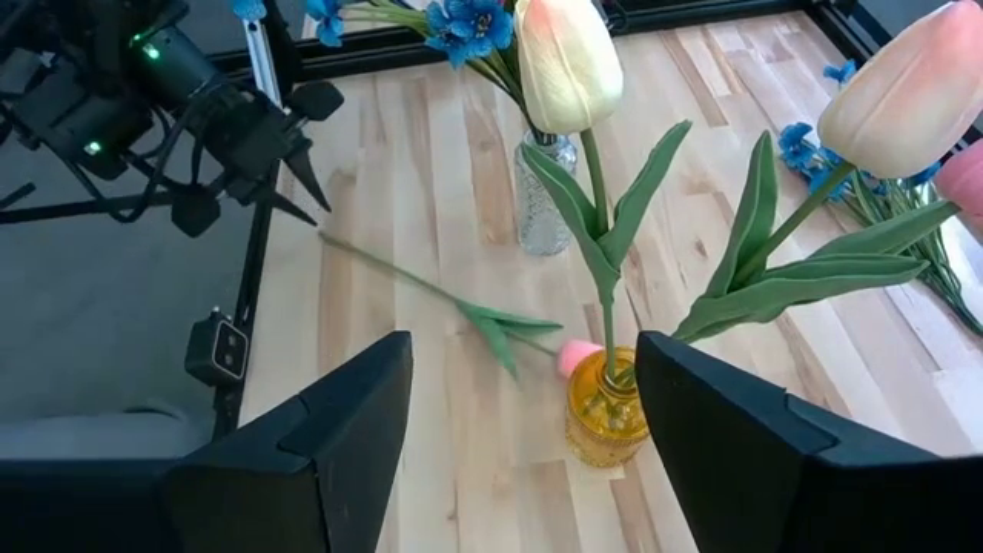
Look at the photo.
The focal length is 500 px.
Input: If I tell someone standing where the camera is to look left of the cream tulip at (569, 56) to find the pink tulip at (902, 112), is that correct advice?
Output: No
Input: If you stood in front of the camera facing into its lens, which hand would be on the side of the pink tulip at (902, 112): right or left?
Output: Left
